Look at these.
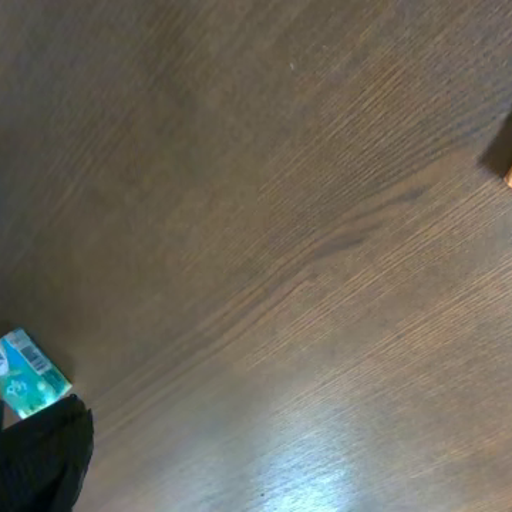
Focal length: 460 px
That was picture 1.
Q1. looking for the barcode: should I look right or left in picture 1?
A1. Left

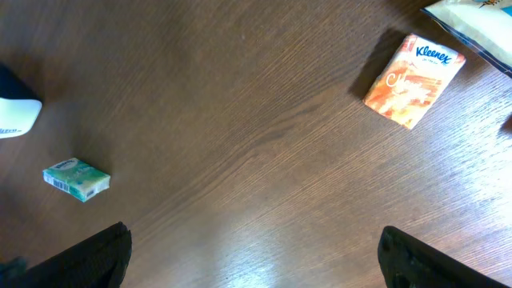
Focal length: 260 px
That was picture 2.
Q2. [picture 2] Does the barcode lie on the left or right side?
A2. Left

